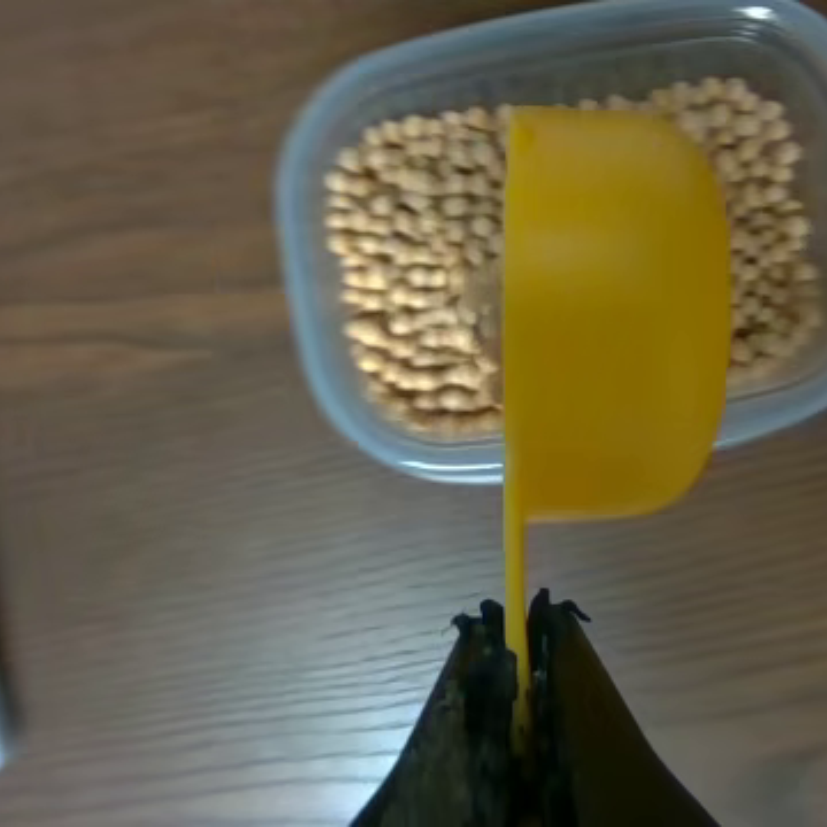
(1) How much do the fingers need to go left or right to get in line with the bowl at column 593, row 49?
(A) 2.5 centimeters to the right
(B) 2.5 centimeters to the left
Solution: A
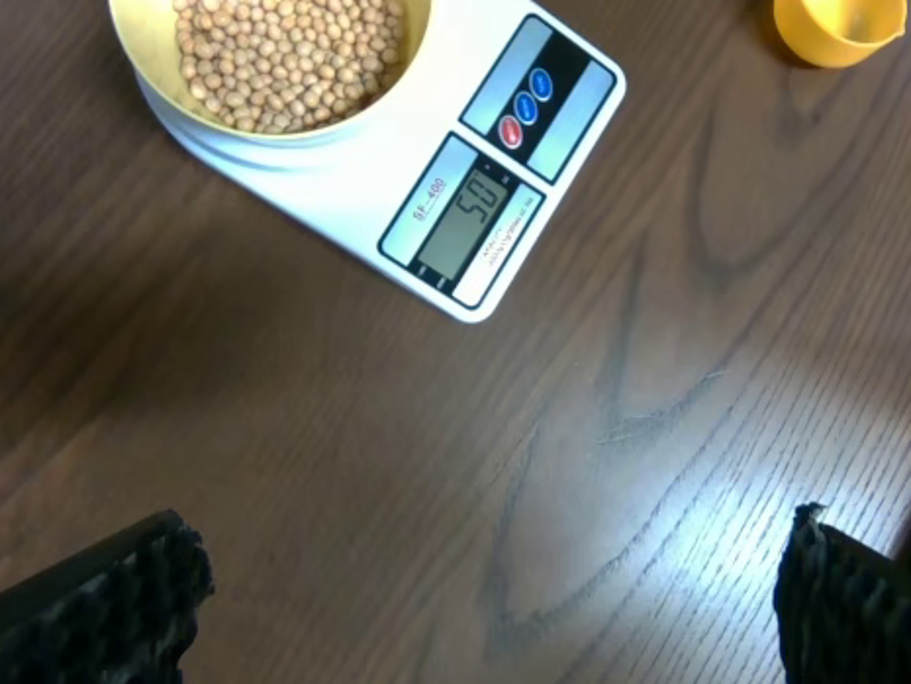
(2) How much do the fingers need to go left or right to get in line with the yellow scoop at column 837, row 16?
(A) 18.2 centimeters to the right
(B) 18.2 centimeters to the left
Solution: A
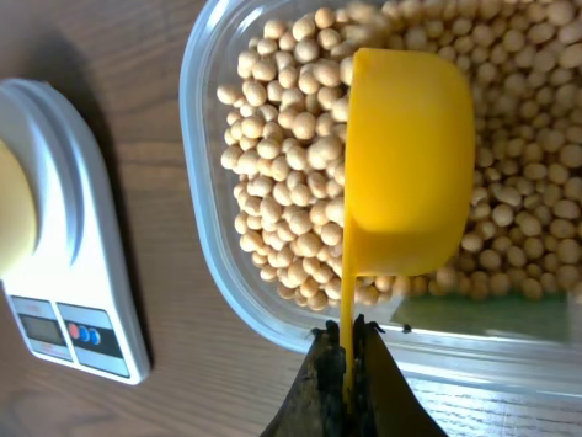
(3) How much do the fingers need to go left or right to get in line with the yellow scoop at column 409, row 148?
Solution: 1.7 centimeters to the right.
